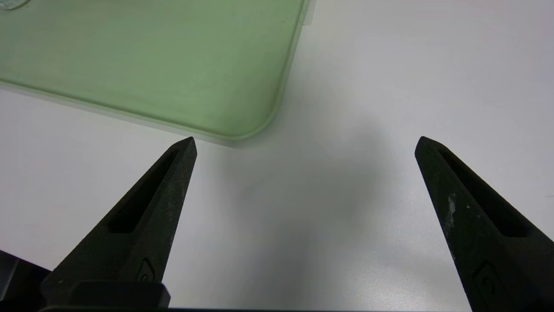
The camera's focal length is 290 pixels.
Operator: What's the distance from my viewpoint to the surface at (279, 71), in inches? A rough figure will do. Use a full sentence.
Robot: Measured from the camera, the surface at (279, 71) is 9 inches away.
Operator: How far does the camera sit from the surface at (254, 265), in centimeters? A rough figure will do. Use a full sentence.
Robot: The surface at (254, 265) sits 21 centimeters from the camera.
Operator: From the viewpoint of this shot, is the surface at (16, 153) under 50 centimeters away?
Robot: Yes.
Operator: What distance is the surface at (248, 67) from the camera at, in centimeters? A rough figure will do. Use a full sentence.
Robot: The camera is separated from the surface at (248, 67) by 23 centimeters.
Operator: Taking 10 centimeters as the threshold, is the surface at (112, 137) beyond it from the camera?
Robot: Yes.
